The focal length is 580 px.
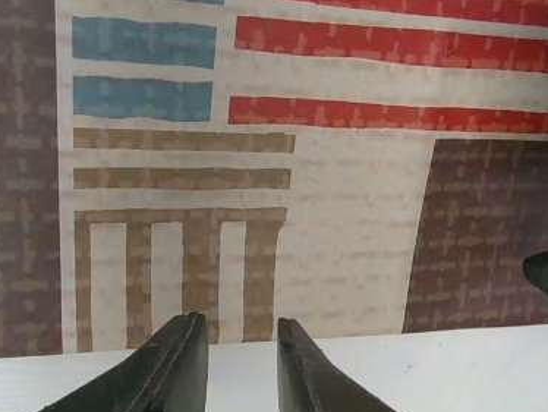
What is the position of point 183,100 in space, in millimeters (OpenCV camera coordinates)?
(-31, -35, 198)

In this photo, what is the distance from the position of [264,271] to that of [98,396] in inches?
5.44

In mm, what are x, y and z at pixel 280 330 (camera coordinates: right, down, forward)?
(2, 29, 134)

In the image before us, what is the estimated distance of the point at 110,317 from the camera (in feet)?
0.677

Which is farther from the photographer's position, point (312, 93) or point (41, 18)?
point (312, 93)

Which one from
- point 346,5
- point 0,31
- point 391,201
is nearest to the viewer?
point 0,31

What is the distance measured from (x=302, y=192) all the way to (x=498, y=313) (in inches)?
4.61

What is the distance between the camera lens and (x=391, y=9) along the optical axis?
0.691 ft

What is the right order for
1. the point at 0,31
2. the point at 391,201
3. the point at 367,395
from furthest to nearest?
1. the point at 391,201
2. the point at 0,31
3. the point at 367,395

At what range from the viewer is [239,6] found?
194 mm

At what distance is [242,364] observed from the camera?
235 millimetres

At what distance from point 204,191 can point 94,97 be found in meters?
0.049

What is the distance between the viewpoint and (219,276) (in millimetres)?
218

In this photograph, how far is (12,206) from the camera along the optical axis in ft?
0.621

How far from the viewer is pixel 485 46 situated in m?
0.226

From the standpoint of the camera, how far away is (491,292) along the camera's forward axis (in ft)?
0.858

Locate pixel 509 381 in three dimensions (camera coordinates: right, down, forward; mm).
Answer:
(119, 89, 287)

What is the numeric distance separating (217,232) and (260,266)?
0.073ft

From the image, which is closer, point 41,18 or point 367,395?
point 367,395

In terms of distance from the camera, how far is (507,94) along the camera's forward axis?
23.6 centimetres

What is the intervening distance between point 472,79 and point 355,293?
96 millimetres

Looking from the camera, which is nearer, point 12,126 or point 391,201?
point 12,126

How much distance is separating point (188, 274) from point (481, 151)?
0.129 m
